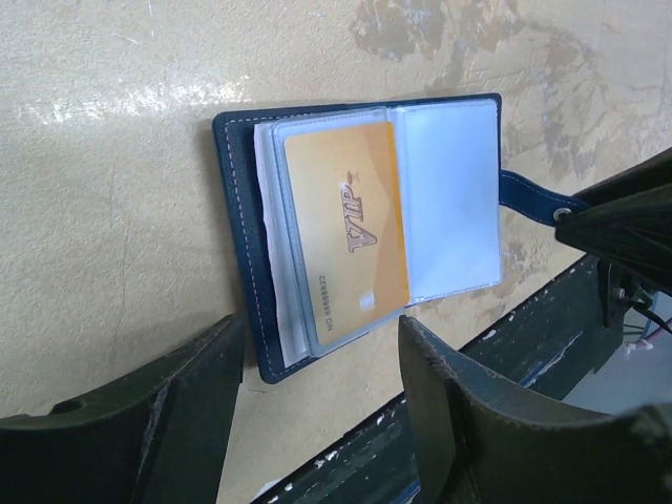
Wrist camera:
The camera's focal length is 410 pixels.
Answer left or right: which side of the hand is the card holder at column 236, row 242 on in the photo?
left
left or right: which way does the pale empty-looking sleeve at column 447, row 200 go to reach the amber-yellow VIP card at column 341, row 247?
left
